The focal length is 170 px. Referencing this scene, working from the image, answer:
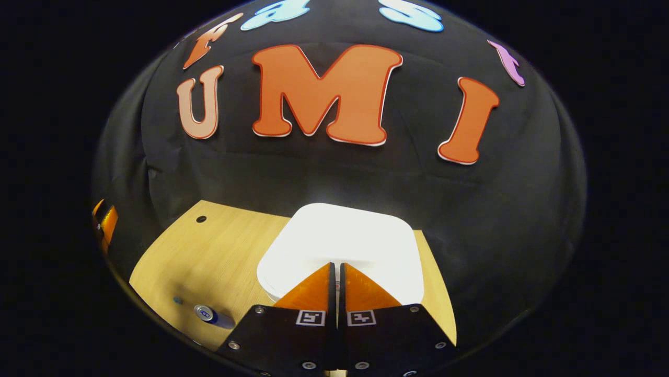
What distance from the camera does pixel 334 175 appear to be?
465mm

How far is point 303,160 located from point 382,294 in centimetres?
40.9

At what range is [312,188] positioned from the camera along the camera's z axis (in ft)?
1.655

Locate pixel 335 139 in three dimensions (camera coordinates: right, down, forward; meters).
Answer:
(0.001, -0.147, 0.389)

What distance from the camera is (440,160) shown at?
1.292ft

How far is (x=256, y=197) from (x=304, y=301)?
0.553m

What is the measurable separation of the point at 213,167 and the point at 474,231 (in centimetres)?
106.7

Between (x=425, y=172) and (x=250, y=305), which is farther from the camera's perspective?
(x=425, y=172)

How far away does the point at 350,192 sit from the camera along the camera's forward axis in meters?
0.501

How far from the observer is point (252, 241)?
0.482 meters

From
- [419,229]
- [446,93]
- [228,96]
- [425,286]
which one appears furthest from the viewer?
[419,229]

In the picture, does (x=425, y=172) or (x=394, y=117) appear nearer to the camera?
(x=394, y=117)

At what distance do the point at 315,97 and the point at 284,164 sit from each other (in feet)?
0.736

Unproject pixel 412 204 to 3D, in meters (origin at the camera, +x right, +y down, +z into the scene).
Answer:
(0.251, 0.041, 0.510)

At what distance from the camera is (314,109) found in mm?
339

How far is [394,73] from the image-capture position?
10.32 inches

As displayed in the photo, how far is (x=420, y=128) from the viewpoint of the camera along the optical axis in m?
0.345

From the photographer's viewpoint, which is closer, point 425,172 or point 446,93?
point 446,93

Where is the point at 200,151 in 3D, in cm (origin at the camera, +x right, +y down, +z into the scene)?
(-48.9, -17.3, 44.6)

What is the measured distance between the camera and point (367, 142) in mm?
384

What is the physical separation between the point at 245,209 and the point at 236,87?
513 millimetres

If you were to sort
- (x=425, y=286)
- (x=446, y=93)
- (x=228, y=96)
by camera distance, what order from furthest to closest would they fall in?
(x=425, y=286) > (x=228, y=96) > (x=446, y=93)

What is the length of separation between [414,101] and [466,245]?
67.0 centimetres
